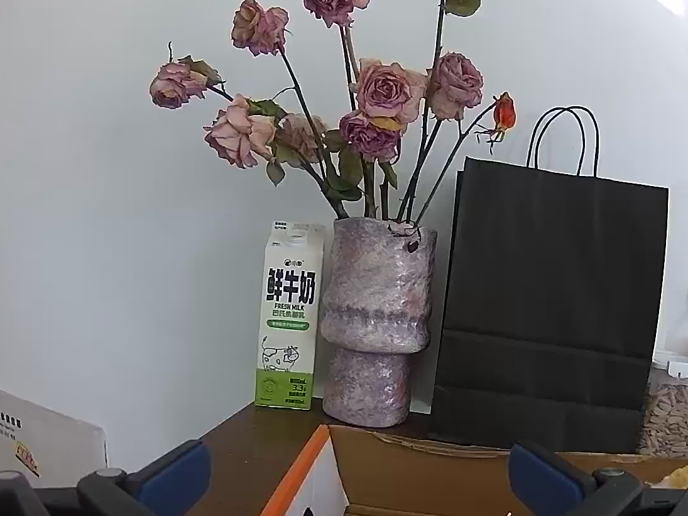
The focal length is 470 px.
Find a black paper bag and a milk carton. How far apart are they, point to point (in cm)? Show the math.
Black paper bag: pixel (558, 260), depth ~ 49.6 cm
Milk carton: pixel (293, 263), depth ~ 56.5 cm
Difference across the image ~ 30.6 cm
Depth difference = 56.5 - 49.6 = 6.9 cm
Distance = sqrt(difference across the image**2 + depth difference**2) = sqrt(30.6**2 + 6.9**2) = 31.4 cm
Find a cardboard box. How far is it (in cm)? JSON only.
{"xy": [352, 476], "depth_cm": 34.5}
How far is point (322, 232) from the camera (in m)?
0.583
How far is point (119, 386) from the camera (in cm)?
75.1
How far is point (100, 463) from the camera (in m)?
0.784
